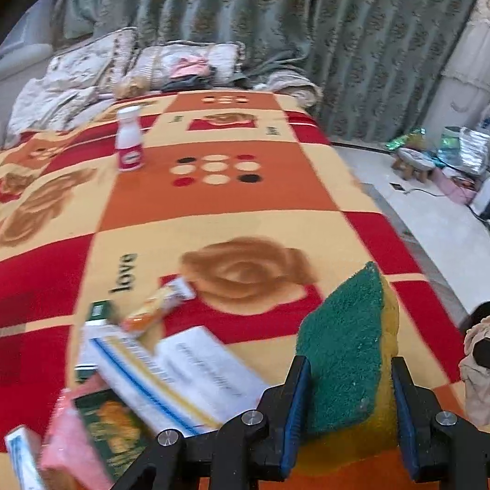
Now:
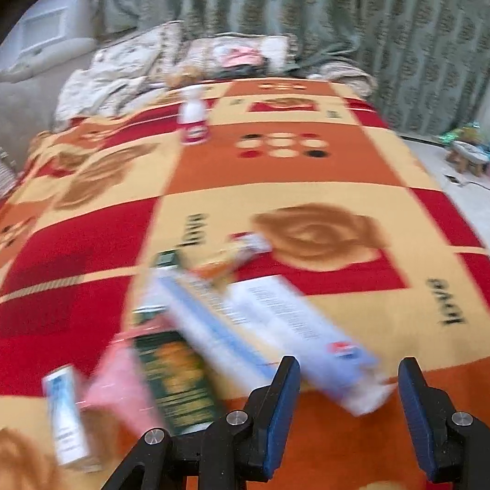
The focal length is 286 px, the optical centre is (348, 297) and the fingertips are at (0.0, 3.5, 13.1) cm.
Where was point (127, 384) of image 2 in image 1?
[78, 444]
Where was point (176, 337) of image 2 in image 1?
[113, 396]
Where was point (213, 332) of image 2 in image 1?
[143, 393]
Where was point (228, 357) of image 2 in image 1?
[158, 422]
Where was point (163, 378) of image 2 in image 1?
[107, 439]
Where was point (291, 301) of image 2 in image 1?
[217, 354]
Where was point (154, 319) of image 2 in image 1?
[91, 378]
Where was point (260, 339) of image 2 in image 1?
[187, 400]
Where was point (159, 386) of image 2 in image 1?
[105, 447]
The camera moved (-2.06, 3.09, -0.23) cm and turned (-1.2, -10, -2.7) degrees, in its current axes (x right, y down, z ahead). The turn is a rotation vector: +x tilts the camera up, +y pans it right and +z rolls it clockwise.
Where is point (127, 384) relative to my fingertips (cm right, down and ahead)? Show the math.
Same point in image 1: (78, 444)
Lens distortion: too large to triangulate
Depth by eye ≈ 13.6 cm
Right of the camera ≈ -14.1 cm
Down from the camera ≈ 5.6 cm
From the fingertips = (right, down, depth) - fingertips = (-14.1, 5.6, 13.6) - (0.0, 3.5, 13.1) = (-14.1, 2.1, 0.5) cm
Would closing now pinch that exact spot? no
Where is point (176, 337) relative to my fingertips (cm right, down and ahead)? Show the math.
Same point in image 1: (113, 396)
Lens distortion: too large to triangulate
Depth by eye ≈ 17.4 cm
Right of the camera ≈ -12.2 cm
Down from the camera ≈ 2.8 cm
From the fingertips = (right, down, depth) - fingertips = (-12.2, 2.8, 17.4) - (0.0, 3.5, 13.1) = (-12.2, -0.7, 4.3) cm
Would closing now pinch that exact spot? no
